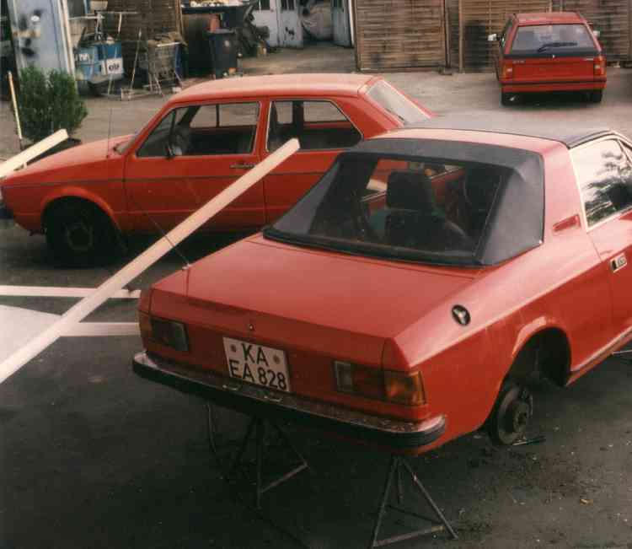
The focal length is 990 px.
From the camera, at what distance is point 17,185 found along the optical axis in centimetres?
828

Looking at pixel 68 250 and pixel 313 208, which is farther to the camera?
pixel 68 250

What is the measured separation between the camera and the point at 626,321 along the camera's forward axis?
5.12 meters

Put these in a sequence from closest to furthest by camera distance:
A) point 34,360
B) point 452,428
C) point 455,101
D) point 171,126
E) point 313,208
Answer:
point 452,428 < point 313,208 < point 34,360 < point 171,126 < point 455,101

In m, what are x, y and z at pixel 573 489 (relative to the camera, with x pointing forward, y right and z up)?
(4.50, 1.17, -0.98)

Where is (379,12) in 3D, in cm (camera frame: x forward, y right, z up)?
(2122, 136, 560)

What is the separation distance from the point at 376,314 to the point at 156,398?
215 centimetres

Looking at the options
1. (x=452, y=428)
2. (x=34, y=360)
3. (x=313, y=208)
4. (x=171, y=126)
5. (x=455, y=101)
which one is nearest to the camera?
(x=452, y=428)

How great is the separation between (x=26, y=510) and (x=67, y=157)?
4.55m

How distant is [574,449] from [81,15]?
1732cm

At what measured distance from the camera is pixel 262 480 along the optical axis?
4.69 metres

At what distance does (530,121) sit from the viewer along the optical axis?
545 cm

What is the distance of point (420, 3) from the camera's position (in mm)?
21062

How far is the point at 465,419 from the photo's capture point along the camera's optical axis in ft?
13.2

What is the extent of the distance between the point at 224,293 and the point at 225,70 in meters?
17.2

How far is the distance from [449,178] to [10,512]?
2.57 meters

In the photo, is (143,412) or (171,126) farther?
(171,126)

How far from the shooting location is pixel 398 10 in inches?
834

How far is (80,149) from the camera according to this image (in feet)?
28.5

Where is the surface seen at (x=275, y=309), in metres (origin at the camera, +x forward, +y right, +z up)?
(4.12, -0.17, -0.14)

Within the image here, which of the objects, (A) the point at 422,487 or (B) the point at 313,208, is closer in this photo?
(A) the point at 422,487

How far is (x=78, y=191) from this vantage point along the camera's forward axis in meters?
8.20

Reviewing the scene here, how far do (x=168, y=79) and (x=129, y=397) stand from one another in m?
15.1
